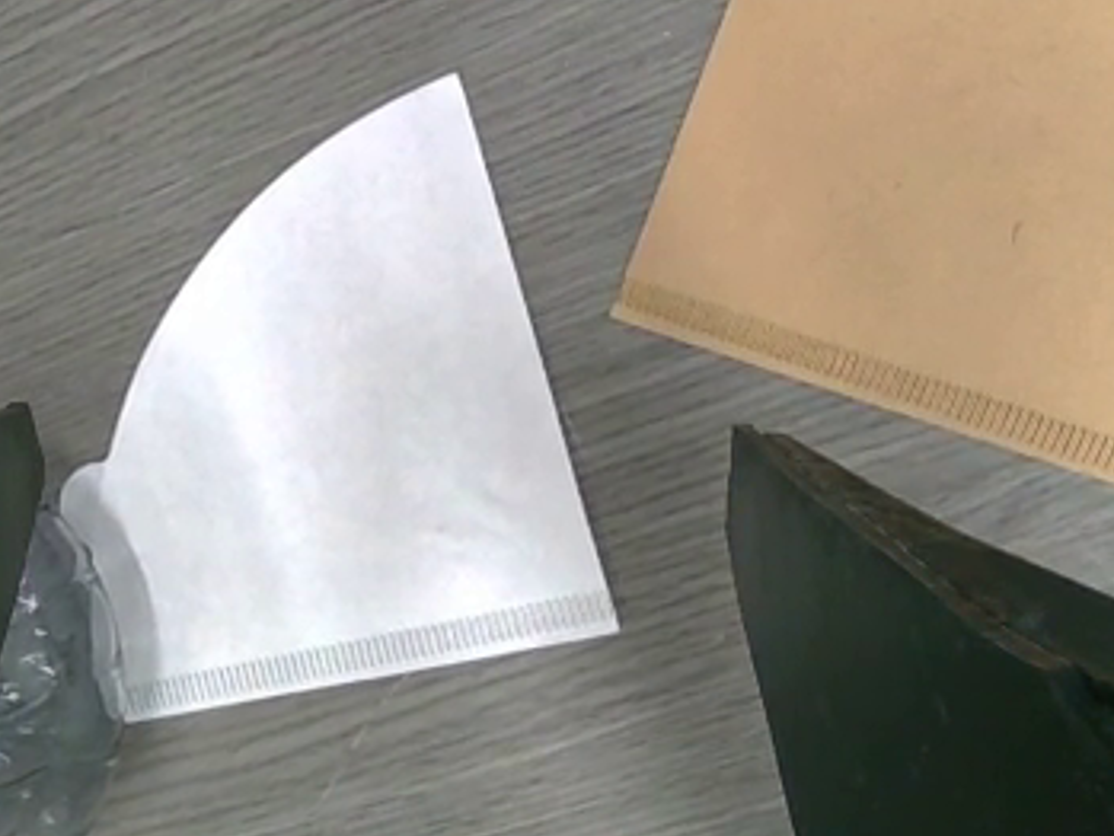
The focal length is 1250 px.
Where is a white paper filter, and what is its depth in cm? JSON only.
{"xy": [333, 492], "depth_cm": 26.5}
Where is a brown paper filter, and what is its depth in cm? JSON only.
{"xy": [955, 205], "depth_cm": 23.6}
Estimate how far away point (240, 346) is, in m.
0.272
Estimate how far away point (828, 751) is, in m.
0.115
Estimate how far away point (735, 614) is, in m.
0.244
